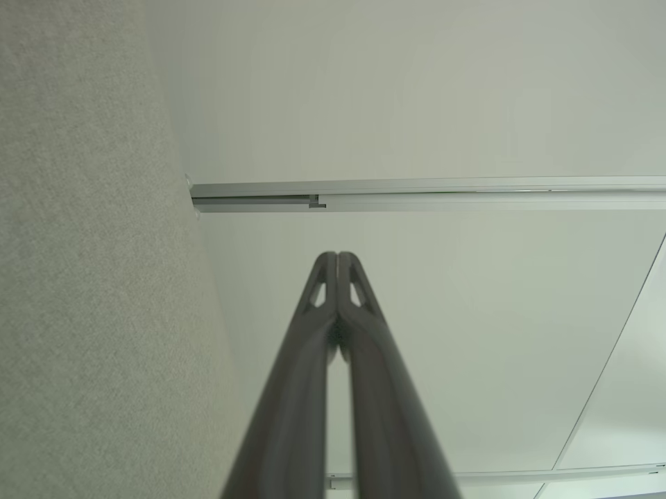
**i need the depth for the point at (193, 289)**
Approx. 38.6 cm.

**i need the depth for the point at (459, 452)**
Approx. 115.5 cm.

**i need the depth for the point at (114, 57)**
Approx. 25.5 cm.

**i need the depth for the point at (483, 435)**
Approx. 110.7 cm.

